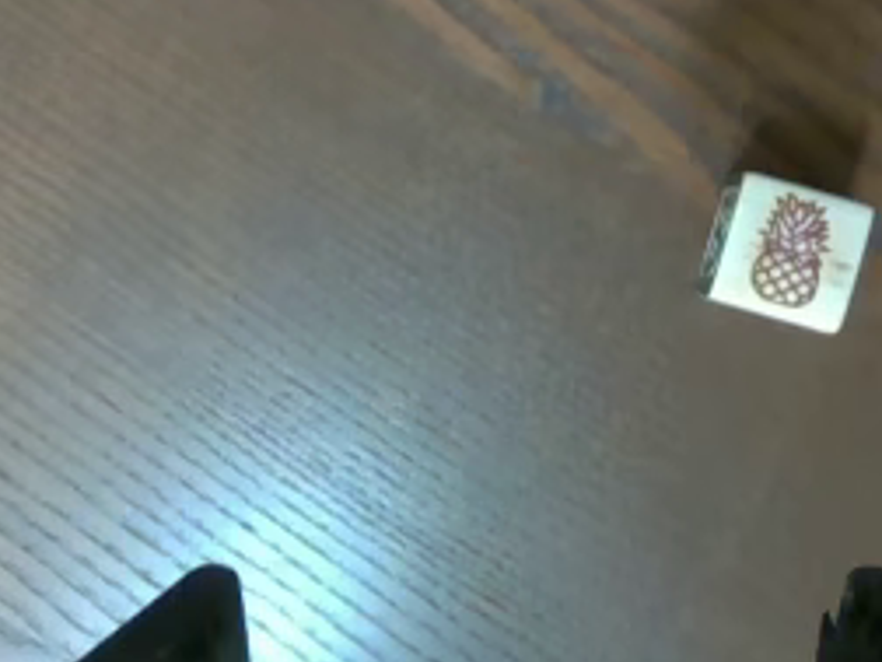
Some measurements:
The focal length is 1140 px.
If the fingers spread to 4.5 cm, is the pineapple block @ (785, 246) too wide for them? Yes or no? No
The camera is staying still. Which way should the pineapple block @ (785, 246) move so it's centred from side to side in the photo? Left
